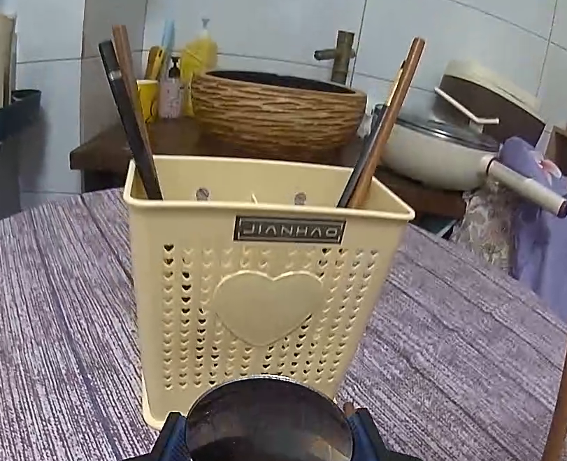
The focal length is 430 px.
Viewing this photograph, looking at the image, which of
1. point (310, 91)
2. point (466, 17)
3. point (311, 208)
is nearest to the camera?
point (311, 208)

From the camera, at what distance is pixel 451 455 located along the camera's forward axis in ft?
0.824

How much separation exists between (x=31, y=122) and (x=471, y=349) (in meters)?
0.802

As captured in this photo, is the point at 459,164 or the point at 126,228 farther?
the point at 459,164

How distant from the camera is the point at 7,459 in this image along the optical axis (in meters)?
0.188

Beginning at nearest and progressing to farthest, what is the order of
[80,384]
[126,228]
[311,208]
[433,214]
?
1. [311,208]
2. [80,384]
3. [126,228]
4. [433,214]

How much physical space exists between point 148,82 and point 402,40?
683 mm

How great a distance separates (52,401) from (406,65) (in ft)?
1.050

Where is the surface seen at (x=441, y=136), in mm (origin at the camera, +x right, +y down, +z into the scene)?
(292, -183, 754)

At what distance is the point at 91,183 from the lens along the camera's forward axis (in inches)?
32.90

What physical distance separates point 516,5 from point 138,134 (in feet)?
4.241

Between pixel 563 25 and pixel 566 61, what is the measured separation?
120mm

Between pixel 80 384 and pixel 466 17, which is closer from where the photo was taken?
pixel 80 384

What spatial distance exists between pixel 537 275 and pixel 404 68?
671 mm

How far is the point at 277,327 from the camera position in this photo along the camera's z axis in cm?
22.1

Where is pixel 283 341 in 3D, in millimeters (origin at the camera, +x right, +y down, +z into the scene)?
(0, 60, 229)

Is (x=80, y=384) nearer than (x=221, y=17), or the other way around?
(x=80, y=384)

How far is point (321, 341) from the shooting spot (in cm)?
23.8

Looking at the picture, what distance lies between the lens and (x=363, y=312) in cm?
23.4

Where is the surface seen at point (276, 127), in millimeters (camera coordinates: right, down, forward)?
(-12, -193, 788)

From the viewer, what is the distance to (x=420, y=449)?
25.4 centimetres

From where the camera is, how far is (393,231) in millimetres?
209

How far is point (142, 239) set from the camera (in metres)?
0.179
